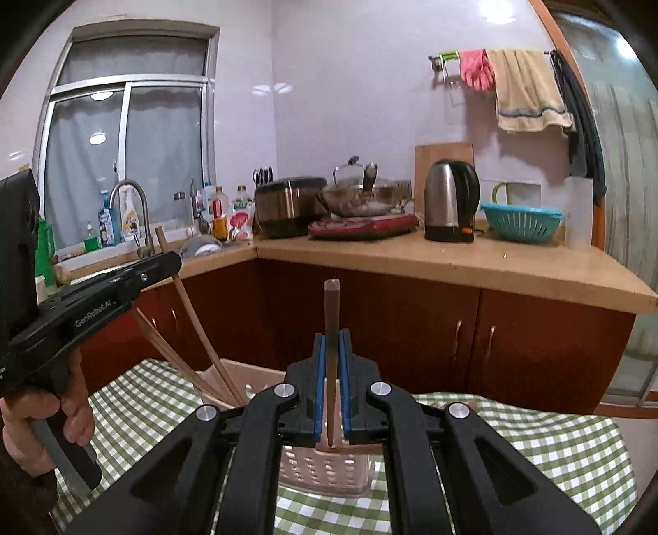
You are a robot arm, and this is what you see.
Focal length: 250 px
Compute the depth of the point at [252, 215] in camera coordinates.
approximately 110.5 cm
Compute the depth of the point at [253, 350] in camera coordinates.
approximately 89.2 cm
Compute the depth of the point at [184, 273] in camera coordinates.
approximately 66.2 cm
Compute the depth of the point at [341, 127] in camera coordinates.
approximately 113.9 cm
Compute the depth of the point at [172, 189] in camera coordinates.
approximately 119.4 cm
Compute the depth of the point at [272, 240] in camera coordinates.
approximately 95.7 cm
